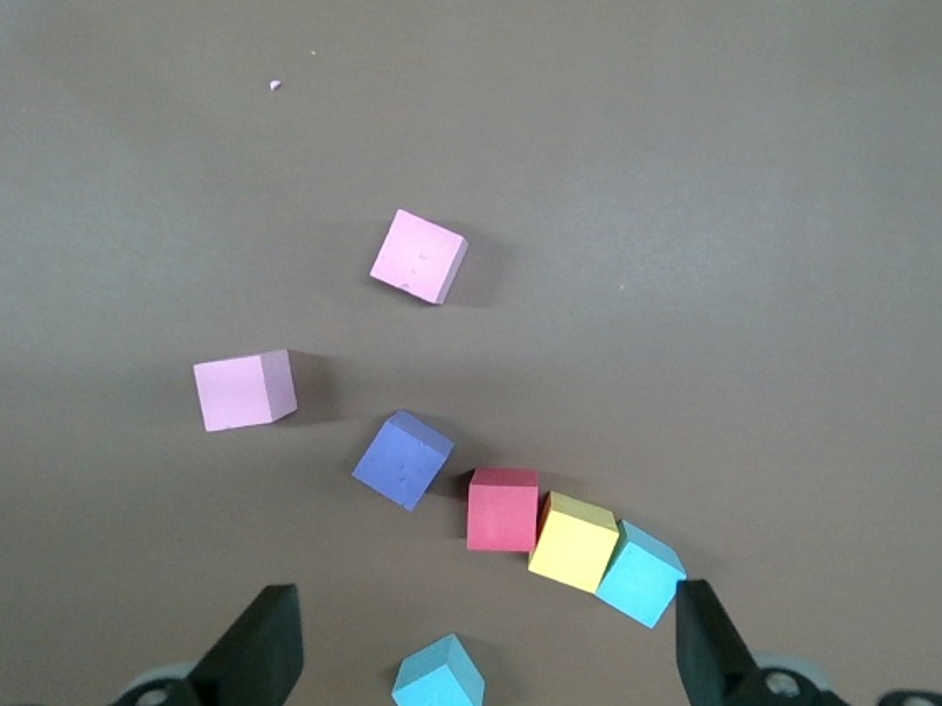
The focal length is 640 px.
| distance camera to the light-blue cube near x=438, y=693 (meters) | 0.572 |
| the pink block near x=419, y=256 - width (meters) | 0.063 |
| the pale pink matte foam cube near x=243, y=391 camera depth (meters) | 0.545 |
